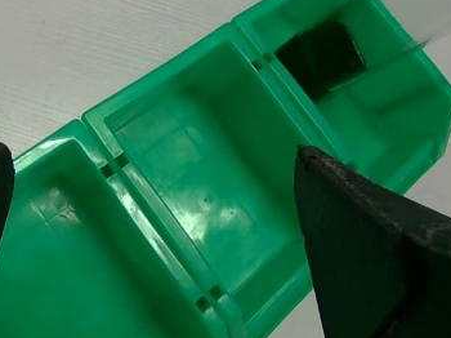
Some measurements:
TCP to the green tray @ (153, 75) along tool axis ... 12 centimetres
